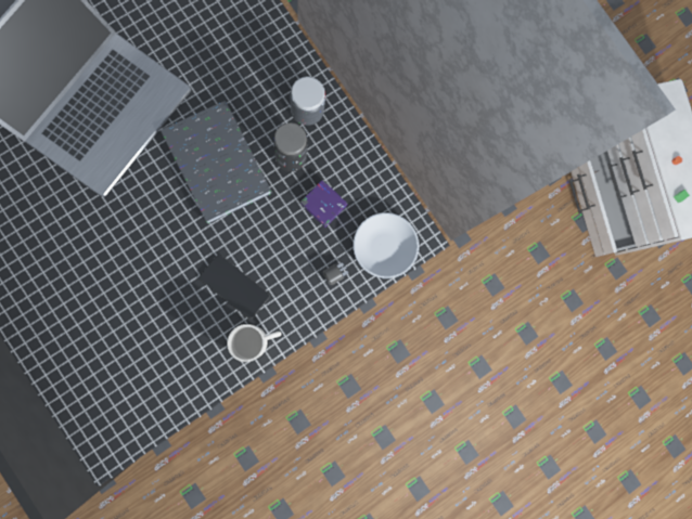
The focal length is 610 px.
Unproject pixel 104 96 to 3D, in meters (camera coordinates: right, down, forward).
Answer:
(-0.572, -0.386, 1.437)

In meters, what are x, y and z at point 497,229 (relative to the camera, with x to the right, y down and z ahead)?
(0.591, -0.118, 2.364)

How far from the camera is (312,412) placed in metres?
2.223

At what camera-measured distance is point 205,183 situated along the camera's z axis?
55.90 inches

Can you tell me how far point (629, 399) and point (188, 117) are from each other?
75.82 inches

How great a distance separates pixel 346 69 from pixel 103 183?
44.45 inches

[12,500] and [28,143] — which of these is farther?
[12,500]

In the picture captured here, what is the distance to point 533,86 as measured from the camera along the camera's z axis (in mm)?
1261

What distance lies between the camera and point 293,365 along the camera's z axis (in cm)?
223.7

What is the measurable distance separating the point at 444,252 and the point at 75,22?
1474 mm

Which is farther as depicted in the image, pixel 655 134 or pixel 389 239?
pixel 655 134

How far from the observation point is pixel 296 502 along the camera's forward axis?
85.88 inches

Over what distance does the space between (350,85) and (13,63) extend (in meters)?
1.251

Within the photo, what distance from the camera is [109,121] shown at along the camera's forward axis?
1.431 m

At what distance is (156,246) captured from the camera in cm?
141.8

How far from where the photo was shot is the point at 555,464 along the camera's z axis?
2276 millimetres

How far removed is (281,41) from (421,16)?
1.158 feet

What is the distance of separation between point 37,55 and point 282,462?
1529 mm

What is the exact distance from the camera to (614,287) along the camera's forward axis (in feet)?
7.797

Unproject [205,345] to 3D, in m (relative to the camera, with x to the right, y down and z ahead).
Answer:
(-0.325, 0.198, 1.401)
